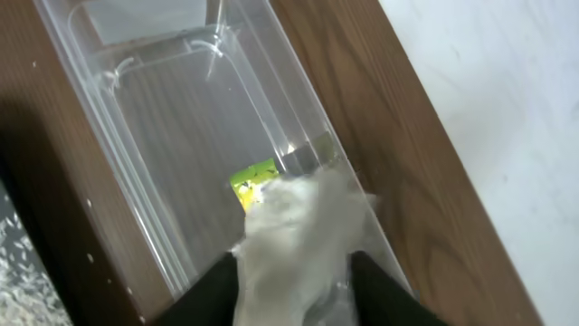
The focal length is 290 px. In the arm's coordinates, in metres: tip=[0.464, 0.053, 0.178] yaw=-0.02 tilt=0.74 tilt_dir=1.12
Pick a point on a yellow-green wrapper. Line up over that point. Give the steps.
Yellow-green wrapper: at (251, 179)
Where the gripper would land: (218, 239)
Error right in the picture ~ 0.023 m
Error up in the picture ~ 0.050 m
Picture right, in the arm's axes = (cos(yaw), sin(yaw)) = (cos(-0.02), sin(-0.02)) = (1.000, -0.020)
Picture up, in the arm's axes = (-sin(yaw), cos(yaw)) = (0.020, 1.000)
Move = error right * picture right + error up * picture up = 0.023 * (1.000, -0.020) + 0.050 * (0.020, 1.000) = (0.024, 0.050) m
Target = tip + move = (0.464, 0.053) + (0.024, 0.050) = (0.488, 0.103) m
Distance to move = sqrt(0.024**2 + 0.050**2) = 0.055 m
Lined up before the move (within 0.02 m)? 0.055 >= 0.02, so no
